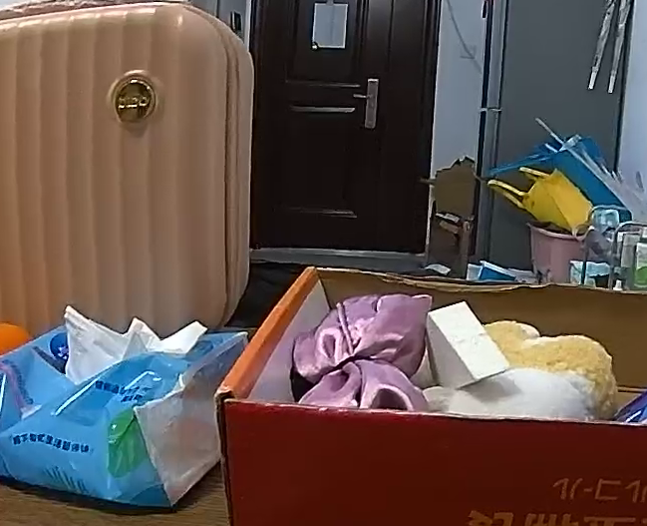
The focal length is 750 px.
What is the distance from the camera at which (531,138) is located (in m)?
2.90

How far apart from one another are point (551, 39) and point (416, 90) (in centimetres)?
182.0

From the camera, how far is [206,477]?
0.34 metres

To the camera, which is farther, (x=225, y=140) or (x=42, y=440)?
(x=225, y=140)

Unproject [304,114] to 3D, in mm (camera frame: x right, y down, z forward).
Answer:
(-136, -955, 4735)

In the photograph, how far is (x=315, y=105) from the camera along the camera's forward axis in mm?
4716

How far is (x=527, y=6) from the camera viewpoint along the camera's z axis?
2.81 m

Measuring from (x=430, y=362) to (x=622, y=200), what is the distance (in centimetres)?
205.3

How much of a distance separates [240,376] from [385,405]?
64 millimetres

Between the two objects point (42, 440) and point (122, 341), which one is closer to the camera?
point (42, 440)

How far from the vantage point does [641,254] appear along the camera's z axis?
5.896ft

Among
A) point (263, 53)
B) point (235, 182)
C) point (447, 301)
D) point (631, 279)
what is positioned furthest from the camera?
point (263, 53)

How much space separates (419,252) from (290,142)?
3.573ft

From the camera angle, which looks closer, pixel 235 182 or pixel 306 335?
pixel 306 335

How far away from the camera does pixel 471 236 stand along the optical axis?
3.40m

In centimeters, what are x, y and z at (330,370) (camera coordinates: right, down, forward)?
(0.3, 4.8, 33.2)

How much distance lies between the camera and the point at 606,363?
35.4 cm

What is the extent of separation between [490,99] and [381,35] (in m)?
1.86

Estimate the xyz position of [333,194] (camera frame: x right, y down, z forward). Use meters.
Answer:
(0.058, -0.443, 4.800)

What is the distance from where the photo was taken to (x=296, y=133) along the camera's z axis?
4764mm

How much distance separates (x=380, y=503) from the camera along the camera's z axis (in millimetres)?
251

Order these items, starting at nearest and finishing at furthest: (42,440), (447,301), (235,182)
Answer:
(42,440)
(447,301)
(235,182)

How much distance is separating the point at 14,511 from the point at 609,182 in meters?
2.20
